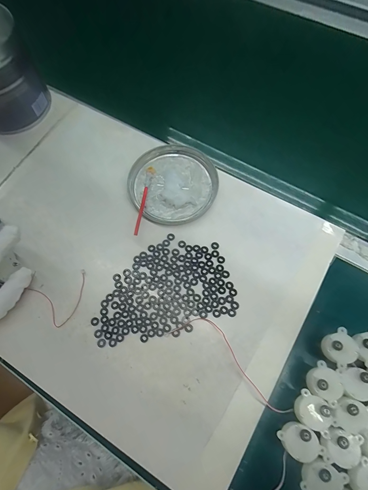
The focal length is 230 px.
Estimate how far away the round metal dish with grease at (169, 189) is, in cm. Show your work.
Endpoints: (127, 184), (218, 184)
Physical span ~ 13.7 cm
Span in the image = 218 - 127 = 91 px
Distance = focal length * physical span / span in the image = 230 * 13.7 / 91 = 34.6 cm
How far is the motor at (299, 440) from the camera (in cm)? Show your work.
Endpoints: (284, 424), (315, 459)
Physical span ~ 4.8 cm
Span in the image = sqrt((315 - 284)**2 + (459 - 424)**2) = 47 px
Distance = focal length * physical span / span in the image = 230 * 4.8 / 47 = 23.5 cm
